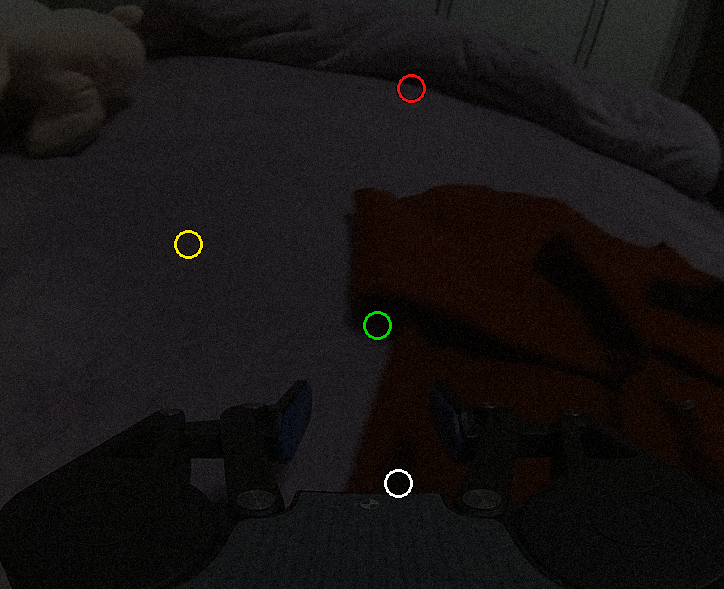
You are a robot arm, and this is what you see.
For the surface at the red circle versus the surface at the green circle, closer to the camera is the surface at the green circle.
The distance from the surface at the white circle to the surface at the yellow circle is 8.7 inches.
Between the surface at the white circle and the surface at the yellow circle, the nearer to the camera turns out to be the surface at the white circle.
